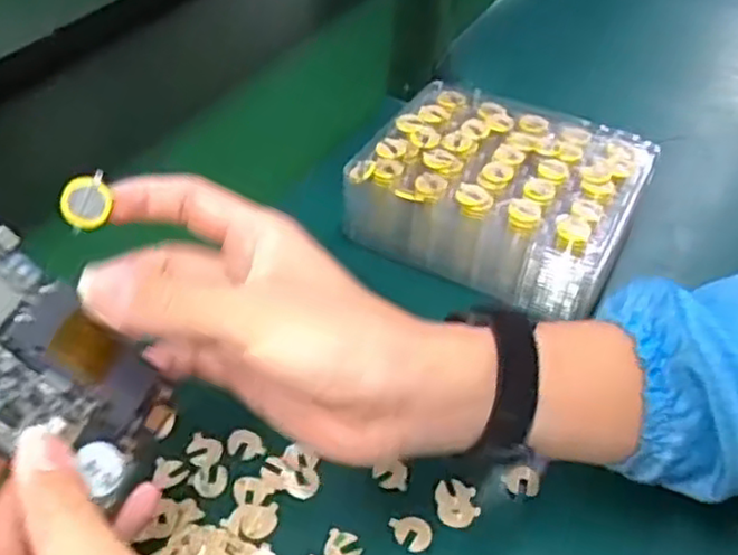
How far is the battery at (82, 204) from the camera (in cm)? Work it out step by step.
Opposite edges: (86, 174), (86, 231)
True span ≈ 2.4 cm
Apparent span = 231 - 174 = 57 px
Focal length ≈ 770 px
Depth = focal length * true span / apparent span = 770 * 2.4 / 57 = 32.4 cm
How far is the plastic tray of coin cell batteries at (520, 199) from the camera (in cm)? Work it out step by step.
Opposite edges: (347, 161), (612, 269)
True span ≈ 19.5 cm
Apparent span = sqrt((612 - 347)^2 + (269 - 161)^2) = 286 px
Depth = focal length * true span / apparent span = 770 * 19.5 / 286 = 52.5 cm
